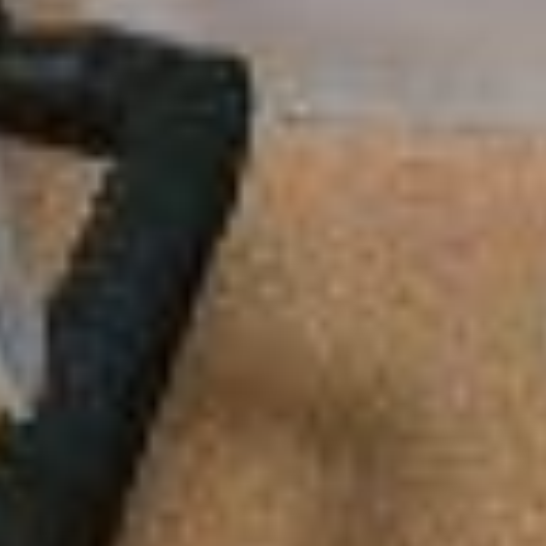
Along the viewing direction, how far away is the spot at pixel x=278, y=130?
a: 0.323 metres
b: 0.196 metres
c: 0.534 metres
-> c
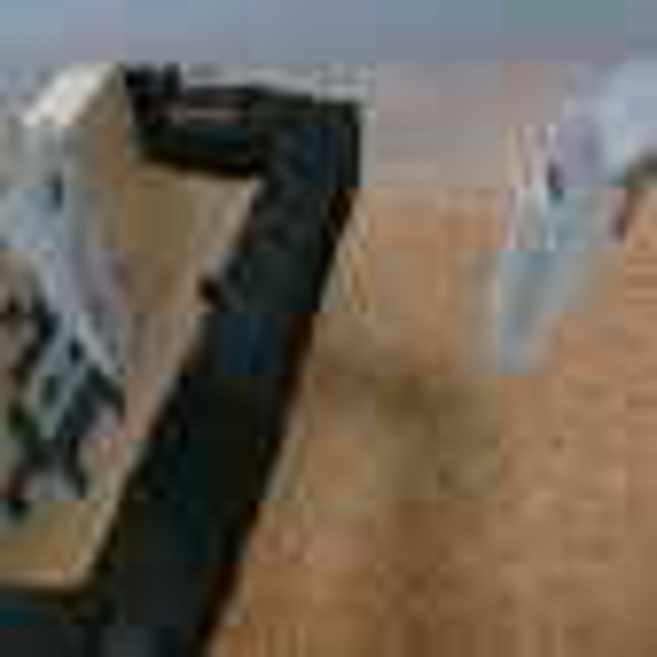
Along the viewing direction, how far away is the spot at pixel x=426, y=324?
a: 0.427 metres
b: 0.846 metres
-> a
